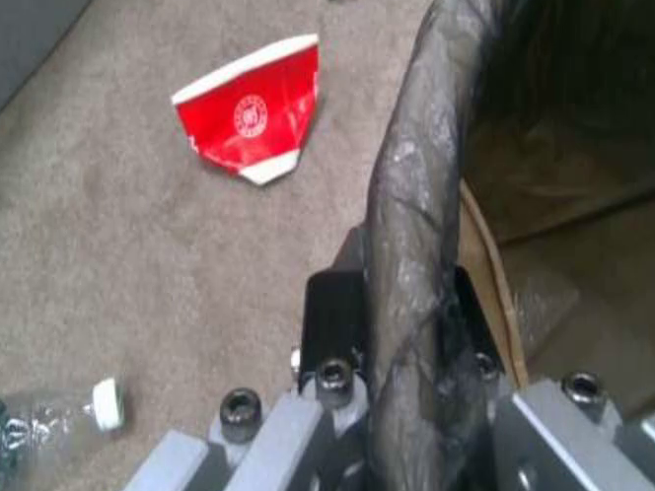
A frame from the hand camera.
- the crushed red-and-white cup at column 245, row 115 length (inches): 5.8
